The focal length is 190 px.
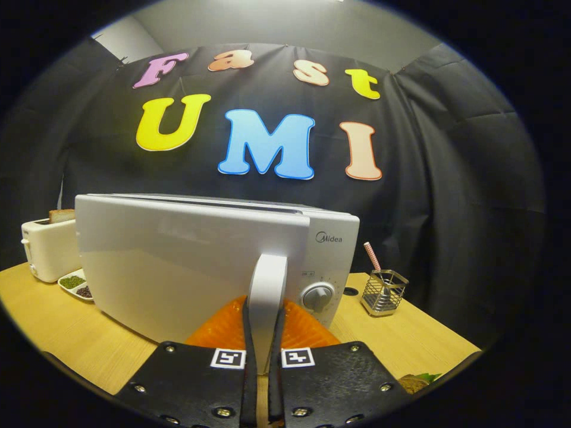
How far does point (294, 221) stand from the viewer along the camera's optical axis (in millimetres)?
135

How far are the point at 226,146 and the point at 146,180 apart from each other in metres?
0.344

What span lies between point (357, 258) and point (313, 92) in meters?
0.831

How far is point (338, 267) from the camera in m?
0.212

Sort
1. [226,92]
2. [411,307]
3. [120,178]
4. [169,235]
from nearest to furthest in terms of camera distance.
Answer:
[169,235]
[411,307]
[120,178]
[226,92]

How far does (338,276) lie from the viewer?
0.214 metres

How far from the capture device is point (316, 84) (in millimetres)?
708

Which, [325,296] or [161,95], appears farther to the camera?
[161,95]

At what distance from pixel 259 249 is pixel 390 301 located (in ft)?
1.347

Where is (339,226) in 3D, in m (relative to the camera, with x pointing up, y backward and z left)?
(-0.016, -0.209, -0.060)

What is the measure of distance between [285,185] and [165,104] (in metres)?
0.677

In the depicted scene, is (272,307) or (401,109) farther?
(401,109)

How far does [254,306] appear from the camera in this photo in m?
0.108

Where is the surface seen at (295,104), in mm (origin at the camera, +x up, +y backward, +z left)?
(522, -689, -54)

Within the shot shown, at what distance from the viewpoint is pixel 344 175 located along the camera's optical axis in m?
0.708

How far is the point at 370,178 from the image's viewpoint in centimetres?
72.3

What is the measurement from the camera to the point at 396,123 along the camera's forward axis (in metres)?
0.736

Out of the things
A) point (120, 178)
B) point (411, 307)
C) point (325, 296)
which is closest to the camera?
point (325, 296)

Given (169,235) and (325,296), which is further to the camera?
(325,296)

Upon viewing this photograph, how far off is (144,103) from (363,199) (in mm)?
1082

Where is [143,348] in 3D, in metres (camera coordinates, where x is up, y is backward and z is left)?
(-0.233, -0.160, 0.207)

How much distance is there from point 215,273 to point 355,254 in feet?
2.206

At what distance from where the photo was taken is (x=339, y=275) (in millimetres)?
214
